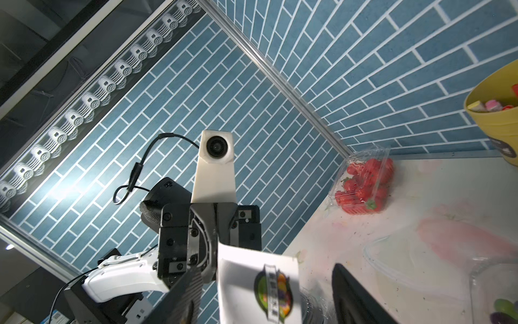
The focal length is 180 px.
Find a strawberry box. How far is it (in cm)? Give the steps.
Pixel: (358, 192)
Opposite edges: (353, 214), (370, 147)
Size in the image = √((370 − 353)² + (214 − 147)²) = 69 px
Physical size ≈ 20.3 cm
Distance from the camera = focal length × physical size / size in the image = 180 × 20.3 / 69 = 53.0 cm
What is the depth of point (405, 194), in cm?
45.7
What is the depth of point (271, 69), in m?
0.739
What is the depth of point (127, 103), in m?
0.672
